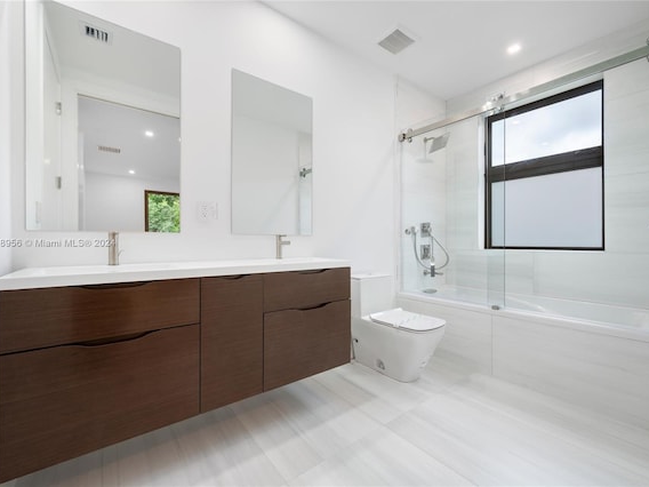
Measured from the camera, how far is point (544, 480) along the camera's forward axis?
1.21 meters

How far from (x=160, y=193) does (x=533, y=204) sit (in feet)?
10.1

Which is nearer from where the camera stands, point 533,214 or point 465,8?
point 465,8

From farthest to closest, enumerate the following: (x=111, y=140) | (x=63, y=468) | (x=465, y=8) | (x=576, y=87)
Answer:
(x=576, y=87) > (x=465, y=8) > (x=111, y=140) > (x=63, y=468)

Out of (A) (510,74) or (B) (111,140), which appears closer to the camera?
(B) (111,140)

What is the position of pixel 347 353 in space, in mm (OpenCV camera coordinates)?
(148, 677, 1883)

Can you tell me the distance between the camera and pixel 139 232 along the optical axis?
1.64 m

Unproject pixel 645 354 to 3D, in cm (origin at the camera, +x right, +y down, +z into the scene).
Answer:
(169, 59, 156)

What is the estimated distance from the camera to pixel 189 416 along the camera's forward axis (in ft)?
4.34

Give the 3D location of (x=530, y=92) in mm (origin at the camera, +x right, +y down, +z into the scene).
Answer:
(1534, -1122, 2228)

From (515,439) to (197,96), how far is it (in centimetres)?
248

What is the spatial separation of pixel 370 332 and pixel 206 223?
1339 mm

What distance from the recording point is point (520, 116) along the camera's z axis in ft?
8.50

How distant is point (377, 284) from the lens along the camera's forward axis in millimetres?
2377

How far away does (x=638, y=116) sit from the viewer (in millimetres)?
2174

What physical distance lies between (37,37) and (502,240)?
10.3 feet

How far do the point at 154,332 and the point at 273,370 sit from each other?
0.60m

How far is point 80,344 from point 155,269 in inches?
14.0

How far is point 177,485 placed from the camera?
4.08 ft

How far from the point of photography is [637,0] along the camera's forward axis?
1.96 m

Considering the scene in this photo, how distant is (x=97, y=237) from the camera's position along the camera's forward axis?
1553 mm

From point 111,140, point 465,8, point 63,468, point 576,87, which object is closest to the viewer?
point 63,468

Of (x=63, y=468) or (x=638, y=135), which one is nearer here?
(x=63, y=468)
